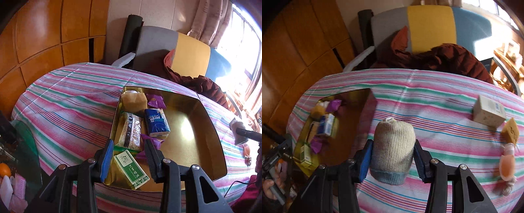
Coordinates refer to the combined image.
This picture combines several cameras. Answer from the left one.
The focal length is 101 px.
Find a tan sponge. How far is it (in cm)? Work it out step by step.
Pixel: (134, 100)
Edge pixels: (121, 101), (147, 101)
Size in the image = 147 - 121 = 26 px
Real size: about 6.5 cm
Distance = focal length * real size / size in the image = 101 * 6.5 / 26 = 25.2 cm
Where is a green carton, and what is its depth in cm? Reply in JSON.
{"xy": [131, 170], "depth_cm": 15.2}
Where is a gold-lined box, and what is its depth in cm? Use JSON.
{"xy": [211, 131], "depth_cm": 21.9}
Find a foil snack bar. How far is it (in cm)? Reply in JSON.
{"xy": [131, 131], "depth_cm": 21.6}
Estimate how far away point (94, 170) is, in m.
0.068
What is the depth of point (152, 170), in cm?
7.3
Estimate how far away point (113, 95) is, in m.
0.340
